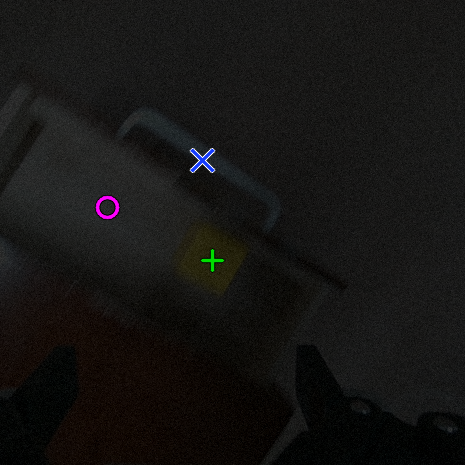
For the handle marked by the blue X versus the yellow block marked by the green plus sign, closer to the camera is the yellow block.
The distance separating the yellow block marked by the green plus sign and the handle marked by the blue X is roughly 7.2 in.
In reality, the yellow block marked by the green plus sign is 2.3 in wide.
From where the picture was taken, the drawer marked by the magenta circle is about 14.3 in away.
